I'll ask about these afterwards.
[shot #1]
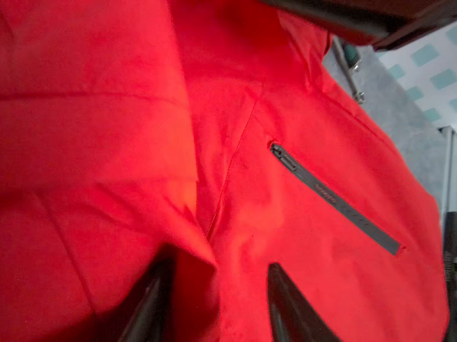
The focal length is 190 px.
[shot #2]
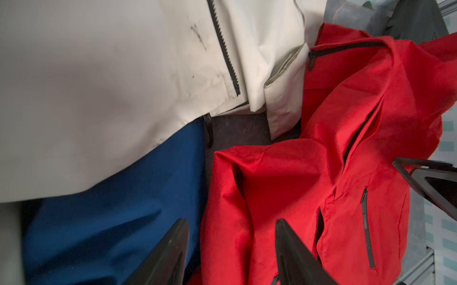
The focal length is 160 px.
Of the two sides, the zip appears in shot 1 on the right.
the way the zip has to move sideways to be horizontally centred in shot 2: left.
